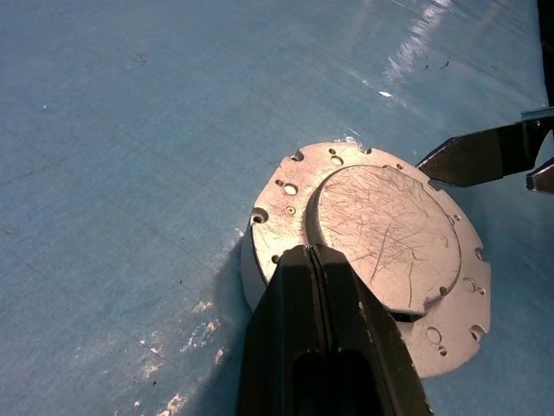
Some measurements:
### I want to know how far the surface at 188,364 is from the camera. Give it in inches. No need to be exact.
approx. 4 in

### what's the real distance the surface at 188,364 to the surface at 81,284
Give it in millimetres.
approx. 45 mm

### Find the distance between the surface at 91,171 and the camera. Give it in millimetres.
approx. 140 mm

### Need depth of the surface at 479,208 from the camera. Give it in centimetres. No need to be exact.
approx. 20 cm

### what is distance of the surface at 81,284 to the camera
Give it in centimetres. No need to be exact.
approx. 11 cm

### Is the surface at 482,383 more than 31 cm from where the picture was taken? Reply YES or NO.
NO

